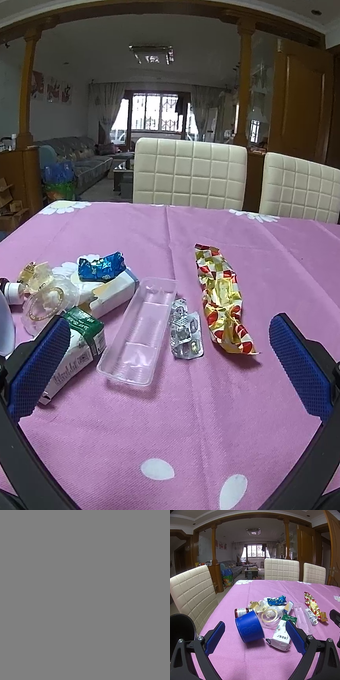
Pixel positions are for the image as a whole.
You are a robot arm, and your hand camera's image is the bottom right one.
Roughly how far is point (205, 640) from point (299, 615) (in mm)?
314

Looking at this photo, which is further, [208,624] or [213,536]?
[213,536]

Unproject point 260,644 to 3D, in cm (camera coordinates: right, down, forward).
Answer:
(1.5, 13.1, 18.3)

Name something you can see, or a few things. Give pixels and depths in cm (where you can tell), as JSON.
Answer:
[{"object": "small red-capped bottle", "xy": [241, 612]}, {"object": "blue tub", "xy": [249, 628], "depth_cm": 17.2}, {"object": "white carton", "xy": [281, 636], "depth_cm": 16.7}]

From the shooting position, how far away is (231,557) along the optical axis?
4936 millimetres

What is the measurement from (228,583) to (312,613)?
2653mm

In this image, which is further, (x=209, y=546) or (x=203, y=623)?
(x=209, y=546)

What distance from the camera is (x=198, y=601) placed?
44.8 centimetres

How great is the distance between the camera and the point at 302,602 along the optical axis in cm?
35.8

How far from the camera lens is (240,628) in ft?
0.56

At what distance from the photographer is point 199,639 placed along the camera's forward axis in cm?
5.8

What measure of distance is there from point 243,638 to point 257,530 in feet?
13.98

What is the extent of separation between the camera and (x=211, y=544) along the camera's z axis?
2.36 metres

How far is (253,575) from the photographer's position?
11.022 feet

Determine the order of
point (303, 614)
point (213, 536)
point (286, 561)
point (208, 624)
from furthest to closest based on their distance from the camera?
point (213, 536)
point (286, 561)
point (303, 614)
point (208, 624)

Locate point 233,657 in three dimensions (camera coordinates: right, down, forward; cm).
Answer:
(-5.2, 15.2, 14.6)

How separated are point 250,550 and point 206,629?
573.3cm

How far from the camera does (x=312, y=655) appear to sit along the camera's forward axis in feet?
0.12
